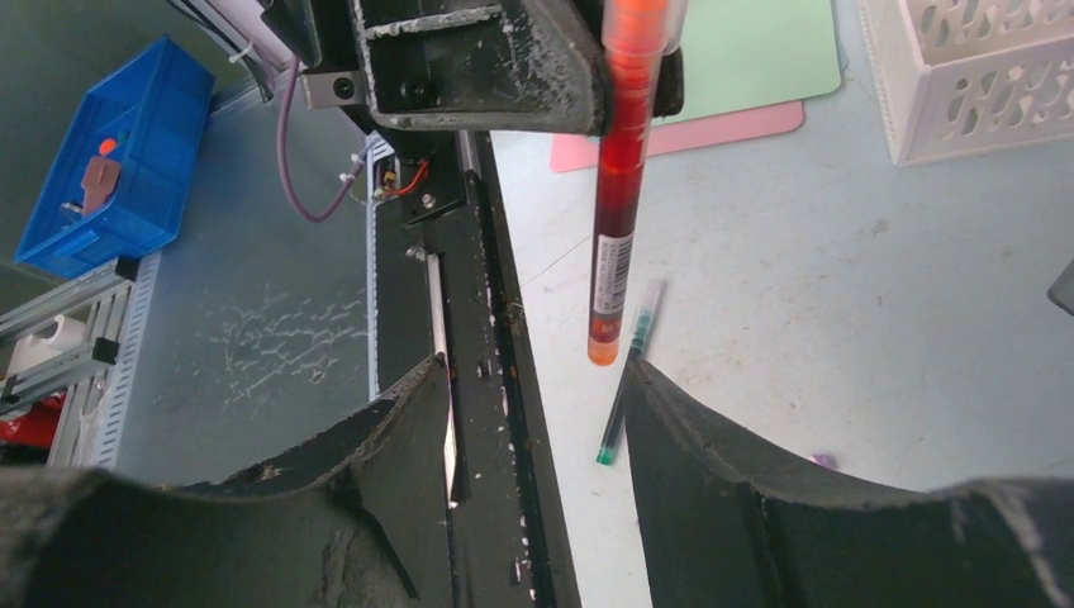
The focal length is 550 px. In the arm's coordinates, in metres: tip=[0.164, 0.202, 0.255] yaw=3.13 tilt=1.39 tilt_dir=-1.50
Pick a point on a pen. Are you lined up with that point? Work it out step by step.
Pen: pixel (616, 203)
Going straight down, the gripper lands at: (684, 493)
Error right in the image ≈ 0.034 m, after correcting for the viewing angle (in raw pixels, the point is left of the landing spot)
Error up in the image ≈ 0.018 m
Image right, in the arm's axes = (cos(yaw), sin(yaw)) = (cos(3.13), sin(3.13)) = (-1.000, 0.012)
Image up, in the arm's axes = (-sin(yaw), cos(yaw)) = (-0.012, -1.000)
Move = error right × image right + error up × image up = 0.034 × (-1.000, 0.012) + 0.018 × (-0.012, -1.000) = (-0.034, -0.018) m
Target = tip + move = (0.164, 0.202) + (-0.034, -0.018) = (0.130, 0.184) m
Distance to move = √((-0.034)² + (-0.018)²) = 0.038 m
Lined up (within 0.02 m)? 0.038 ≥ 0.02, so no
